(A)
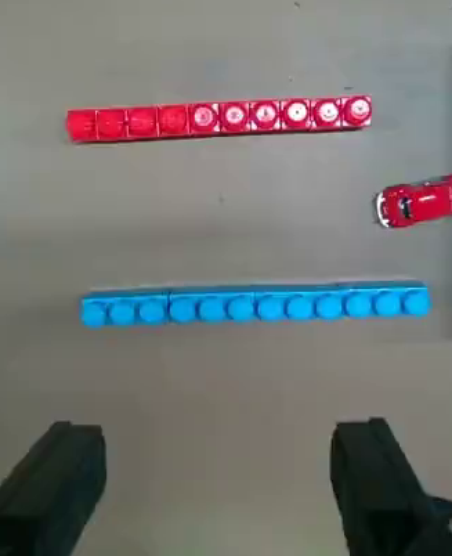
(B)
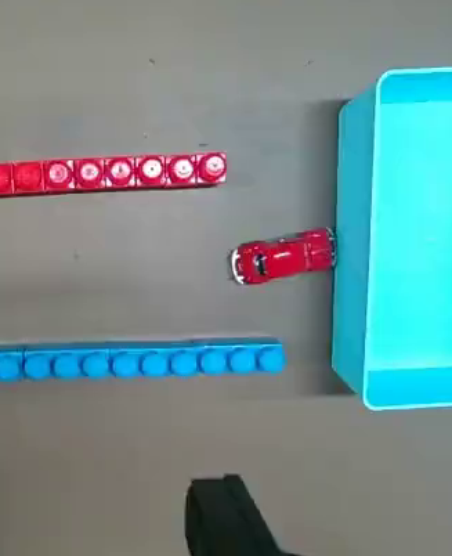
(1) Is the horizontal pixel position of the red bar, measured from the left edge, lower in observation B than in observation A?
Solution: yes
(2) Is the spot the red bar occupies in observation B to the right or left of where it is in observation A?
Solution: left
